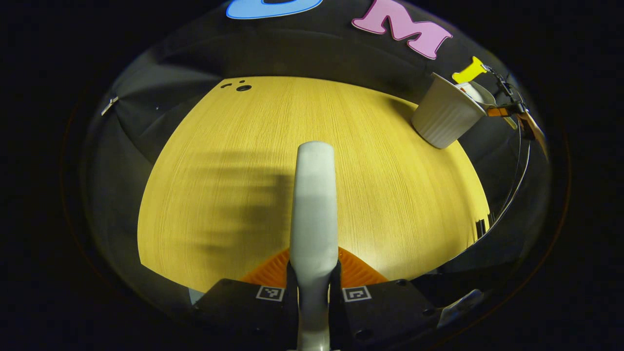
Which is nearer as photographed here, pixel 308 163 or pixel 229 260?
pixel 308 163

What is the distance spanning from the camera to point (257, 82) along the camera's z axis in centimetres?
43.4

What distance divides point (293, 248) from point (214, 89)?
0.616 m

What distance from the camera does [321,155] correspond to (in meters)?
0.143

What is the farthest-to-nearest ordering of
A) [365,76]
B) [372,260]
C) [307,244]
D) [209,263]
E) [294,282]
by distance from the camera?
[365,76] → [372,260] → [209,263] → [307,244] → [294,282]

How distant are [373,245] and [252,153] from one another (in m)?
0.291

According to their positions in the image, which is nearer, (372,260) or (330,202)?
(330,202)

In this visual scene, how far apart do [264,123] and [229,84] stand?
1.084 feet

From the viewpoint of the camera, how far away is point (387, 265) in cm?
21.0

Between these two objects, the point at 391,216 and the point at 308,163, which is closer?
the point at 308,163

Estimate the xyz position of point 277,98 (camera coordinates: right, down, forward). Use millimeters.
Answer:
(-96, -262, 387)

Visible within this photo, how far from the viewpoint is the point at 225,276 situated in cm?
16.7

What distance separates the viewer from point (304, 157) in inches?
5.59

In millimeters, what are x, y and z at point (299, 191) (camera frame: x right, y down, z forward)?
(-10, 12, 125)

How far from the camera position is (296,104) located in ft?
1.251

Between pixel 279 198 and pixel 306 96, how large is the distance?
1.182 ft

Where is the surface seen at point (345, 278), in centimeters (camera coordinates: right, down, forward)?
(2.3, 7.6, 8.3)

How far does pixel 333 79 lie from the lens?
1.619 feet

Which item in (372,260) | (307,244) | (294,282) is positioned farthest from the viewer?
(372,260)

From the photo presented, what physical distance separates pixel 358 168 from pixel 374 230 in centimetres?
14.1

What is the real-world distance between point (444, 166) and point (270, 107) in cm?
56.3

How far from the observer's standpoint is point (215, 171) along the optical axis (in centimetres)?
25.2

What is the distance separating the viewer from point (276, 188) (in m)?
0.255
